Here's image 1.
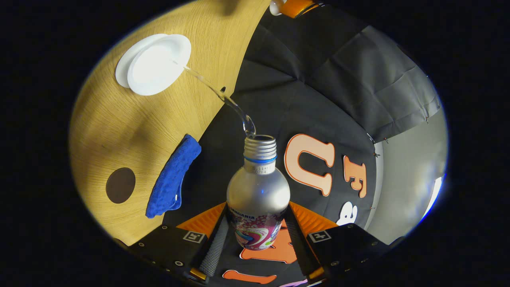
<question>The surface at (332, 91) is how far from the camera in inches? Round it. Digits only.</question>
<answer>24</answer>
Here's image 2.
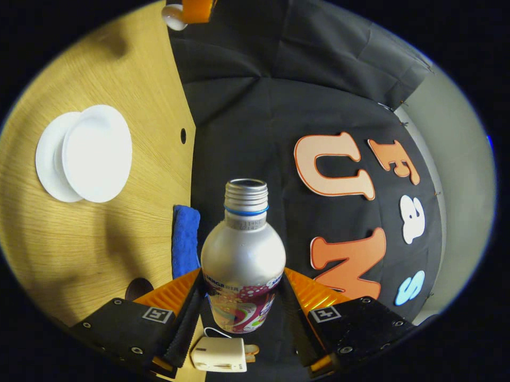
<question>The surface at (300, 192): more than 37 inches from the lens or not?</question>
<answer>no</answer>
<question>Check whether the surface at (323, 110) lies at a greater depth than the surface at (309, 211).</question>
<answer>yes</answer>
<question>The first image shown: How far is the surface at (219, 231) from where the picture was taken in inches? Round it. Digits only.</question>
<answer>3</answer>
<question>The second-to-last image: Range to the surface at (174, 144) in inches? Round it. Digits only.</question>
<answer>12</answer>
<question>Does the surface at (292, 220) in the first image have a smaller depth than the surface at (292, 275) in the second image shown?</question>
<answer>yes</answer>
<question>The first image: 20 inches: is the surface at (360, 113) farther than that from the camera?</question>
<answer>yes</answer>
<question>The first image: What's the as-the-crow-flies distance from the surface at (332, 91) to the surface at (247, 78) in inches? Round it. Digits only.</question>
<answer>20</answer>
